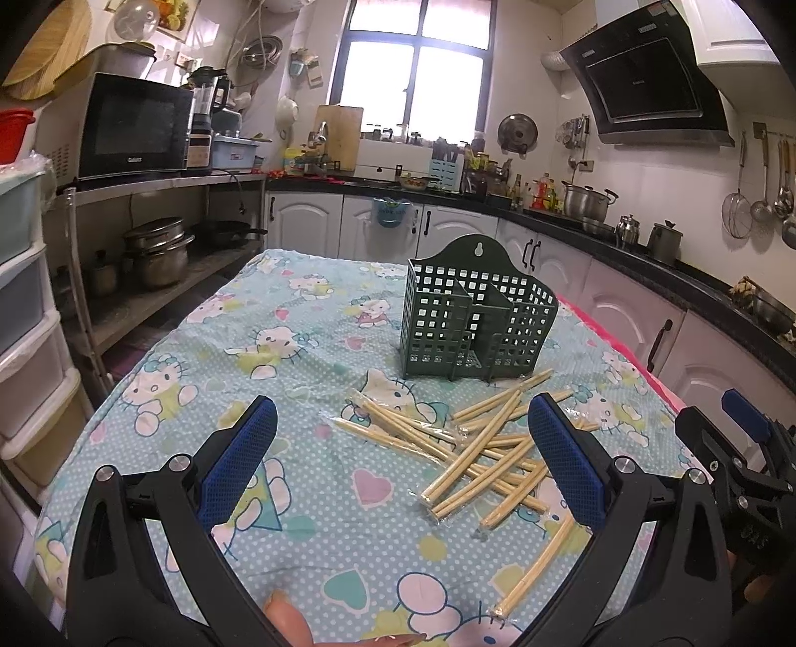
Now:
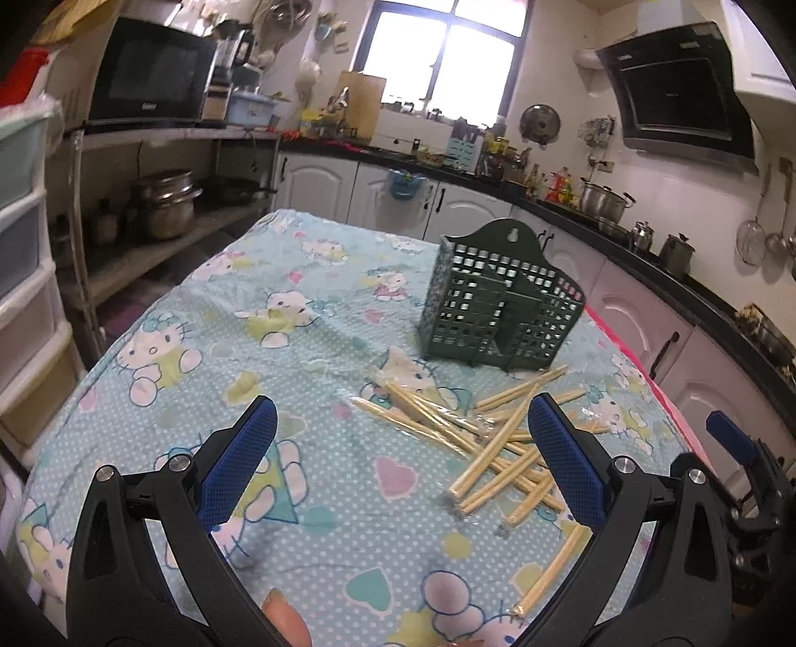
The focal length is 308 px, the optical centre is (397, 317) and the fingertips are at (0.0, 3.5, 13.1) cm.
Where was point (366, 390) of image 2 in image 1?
[346, 411]
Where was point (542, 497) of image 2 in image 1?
[521, 499]
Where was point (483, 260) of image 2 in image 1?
[453, 277]
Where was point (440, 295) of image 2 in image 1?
[410, 316]
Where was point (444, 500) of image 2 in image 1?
[419, 506]
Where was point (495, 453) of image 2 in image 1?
[471, 460]
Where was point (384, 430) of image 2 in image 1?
[362, 445]
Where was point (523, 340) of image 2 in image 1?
[499, 349]
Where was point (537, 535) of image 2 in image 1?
[518, 536]
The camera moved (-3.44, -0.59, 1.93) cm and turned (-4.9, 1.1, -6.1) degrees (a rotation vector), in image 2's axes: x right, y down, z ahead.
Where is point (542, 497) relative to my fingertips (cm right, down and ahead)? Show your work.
Same point in image 1: (521, 499)
Lens distortion: too large to triangulate
Depth ~ 19.0 cm
Right of the camera ~ 11.3 cm
Down from the camera ~ 14.0 cm
Offset = (right, down, depth) - fingertips = (11.3, 14.0, 19.0) - (0.0, 3.5, 13.1) = (11.3, 10.5, 5.9) cm
Would the fingertips close on that exact spot? no
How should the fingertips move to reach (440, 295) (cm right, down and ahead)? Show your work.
Same point in image 1: (410, 316)
Lens distortion: small
Without the rotation = (410, 316) rotated by (4.9, -1.1, 6.1) degrees = (406, 291)
Parallax in x = 406 - 440 = -34 px
Pixels from centre = 406 - 397 = 9 px
Depth = (focal length * move right - pixels from centre * move ahead) / parallax = (308 * (-3.44) - 9 * 1.93) / (-34) = (-1059.52 - 17.37) / (-34) = -1076.89 / (-34) = 31.7 cm
Right of the camera = (x - centre x) * depth / focal length = (440 - 397) * 31.7 / 308 = 4.4 cm
Down from the camera = (y - centre y) * depth / focal length = (295 - 317) * 31.7 / 308 = -2.3 cm
Offset = (right, down, depth) - fingertips = (4.4, -2.3, 31.7) - (0.0, 3.5, 13.1) = (4.4, -5.8, 18.6) cm
Would the fingertips close on that exact spot? no
